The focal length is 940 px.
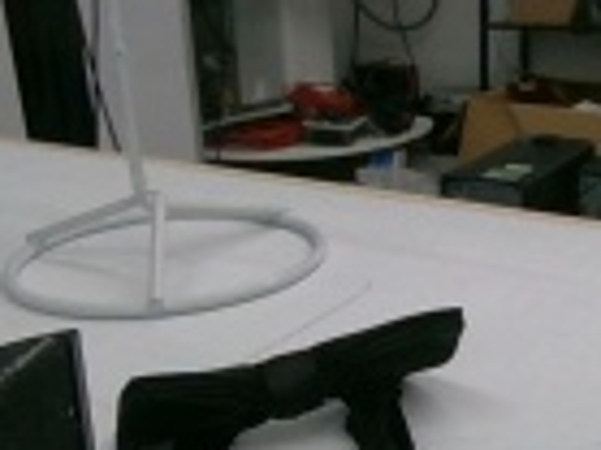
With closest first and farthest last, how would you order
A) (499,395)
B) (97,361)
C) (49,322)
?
(499,395), (97,361), (49,322)

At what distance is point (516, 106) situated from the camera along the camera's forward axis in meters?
2.68

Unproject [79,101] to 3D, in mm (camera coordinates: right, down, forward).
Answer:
(-375, -209, 1731)

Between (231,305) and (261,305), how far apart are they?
1.2cm

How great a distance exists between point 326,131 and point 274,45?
1.258 feet

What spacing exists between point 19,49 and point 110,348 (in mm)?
1454

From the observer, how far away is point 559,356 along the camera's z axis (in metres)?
0.30

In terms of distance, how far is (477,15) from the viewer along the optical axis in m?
3.43

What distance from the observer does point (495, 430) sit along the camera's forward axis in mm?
260

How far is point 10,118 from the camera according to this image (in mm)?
1981

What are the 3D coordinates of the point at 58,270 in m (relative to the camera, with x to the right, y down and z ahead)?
(-0.104, 0.021, 0.427)

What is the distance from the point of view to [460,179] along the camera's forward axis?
1706mm

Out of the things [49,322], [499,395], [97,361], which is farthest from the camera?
[49,322]

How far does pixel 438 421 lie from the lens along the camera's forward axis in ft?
0.88

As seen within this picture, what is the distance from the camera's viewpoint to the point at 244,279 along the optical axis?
1.308 ft

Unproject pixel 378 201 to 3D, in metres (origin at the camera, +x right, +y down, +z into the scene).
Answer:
(0.042, -0.012, 0.501)

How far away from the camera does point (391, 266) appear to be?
0.40 metres

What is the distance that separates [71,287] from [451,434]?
20.2 cm

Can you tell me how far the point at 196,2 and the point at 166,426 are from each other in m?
3.13

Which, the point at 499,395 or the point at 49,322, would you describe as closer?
the point at 499,395

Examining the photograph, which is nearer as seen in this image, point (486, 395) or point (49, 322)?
point (486, 395)
